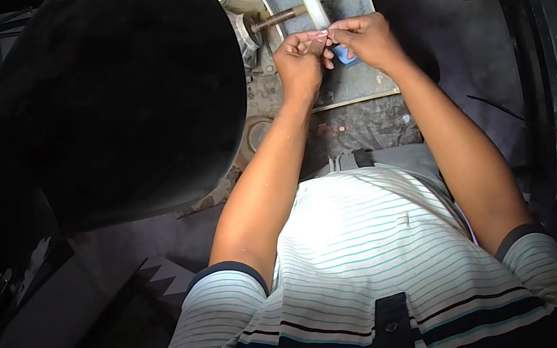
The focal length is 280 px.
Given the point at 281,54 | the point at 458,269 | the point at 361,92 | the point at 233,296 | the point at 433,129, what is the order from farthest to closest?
the point at 361,92
the point at 281,54
the point at 433,129
the point at 233,296
the point at 458,269

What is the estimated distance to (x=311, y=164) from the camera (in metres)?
0.645

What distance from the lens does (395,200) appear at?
31.2cm

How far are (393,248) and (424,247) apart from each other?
3.6 cm

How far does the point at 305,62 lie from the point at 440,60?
1.015 metres

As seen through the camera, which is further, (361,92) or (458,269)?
(361,92)

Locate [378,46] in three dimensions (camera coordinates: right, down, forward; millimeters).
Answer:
(134, -186, 352)

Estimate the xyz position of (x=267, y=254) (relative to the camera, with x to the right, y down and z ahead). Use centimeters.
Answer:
(-1.5, 10.7, 36.7)

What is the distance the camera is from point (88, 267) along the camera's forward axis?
216.0 cm

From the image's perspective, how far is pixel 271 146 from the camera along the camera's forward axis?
401mm

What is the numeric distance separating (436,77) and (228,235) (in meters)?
1.182

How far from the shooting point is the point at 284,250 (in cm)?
32.1

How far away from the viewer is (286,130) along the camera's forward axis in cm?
41.1

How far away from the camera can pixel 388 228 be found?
11.47 inches

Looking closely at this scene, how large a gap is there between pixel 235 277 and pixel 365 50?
0.351m

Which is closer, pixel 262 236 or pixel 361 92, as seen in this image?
pixel 262 236

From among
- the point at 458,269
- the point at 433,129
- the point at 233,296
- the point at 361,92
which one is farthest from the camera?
the point at 361,92

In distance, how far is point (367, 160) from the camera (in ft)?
1.585

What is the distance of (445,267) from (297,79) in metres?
0.325

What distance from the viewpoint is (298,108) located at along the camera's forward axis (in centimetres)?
41.7

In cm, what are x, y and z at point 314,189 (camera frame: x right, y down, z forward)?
(5.2, 2.2, 40.2)

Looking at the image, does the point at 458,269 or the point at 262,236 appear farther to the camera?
the point at 262,236

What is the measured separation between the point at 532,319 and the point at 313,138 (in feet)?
1.742
